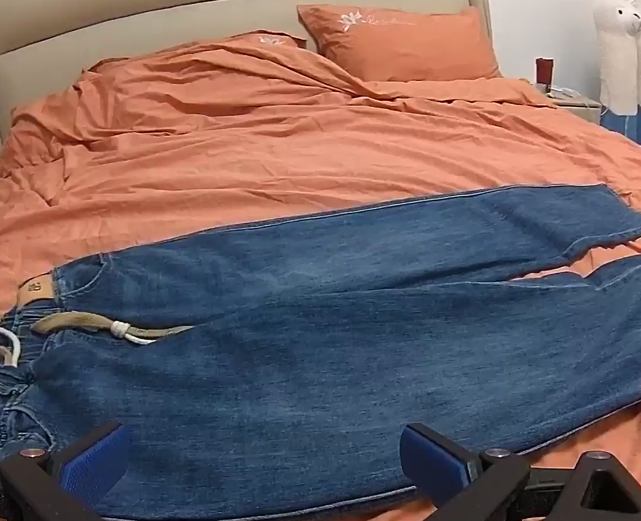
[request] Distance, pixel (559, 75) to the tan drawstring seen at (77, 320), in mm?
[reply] Approx. 2339mm
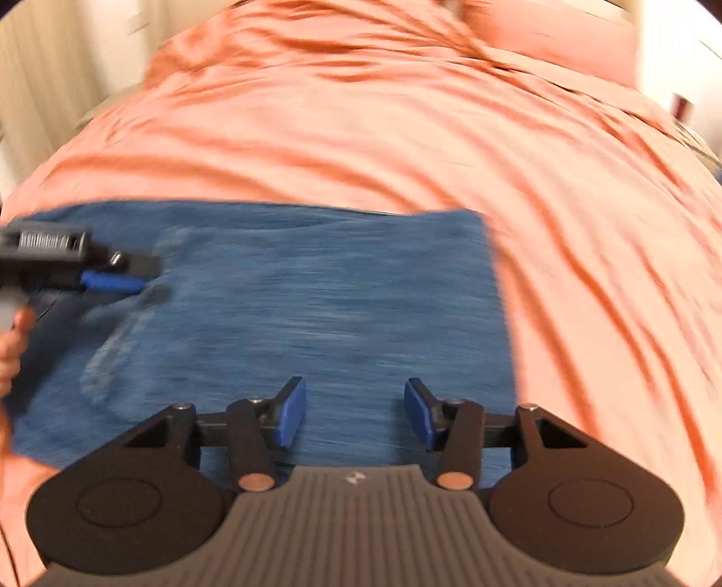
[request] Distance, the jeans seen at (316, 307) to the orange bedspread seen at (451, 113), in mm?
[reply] Approx. 385mm
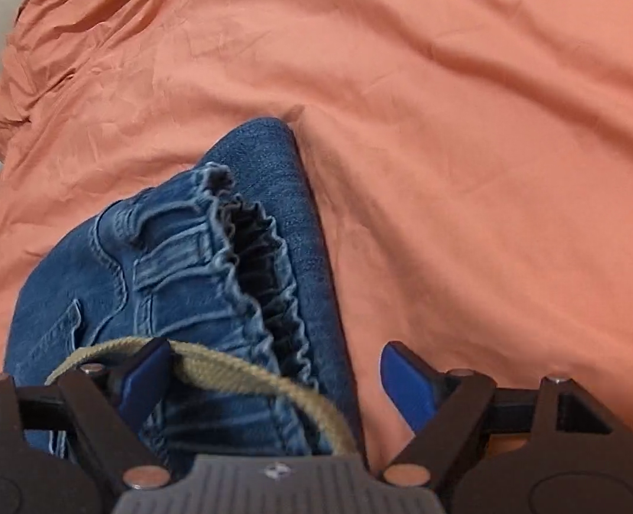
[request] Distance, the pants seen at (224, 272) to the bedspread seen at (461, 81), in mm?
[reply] Approx. 123mm
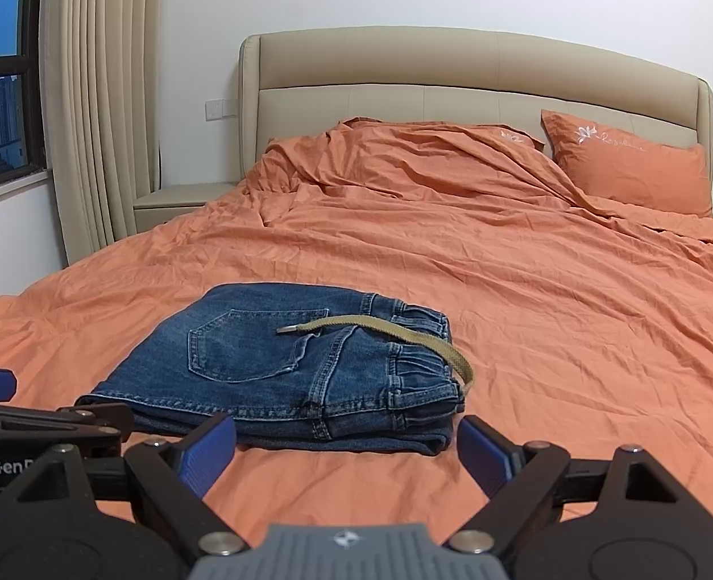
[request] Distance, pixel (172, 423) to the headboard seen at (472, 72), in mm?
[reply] Approx. 1517mm
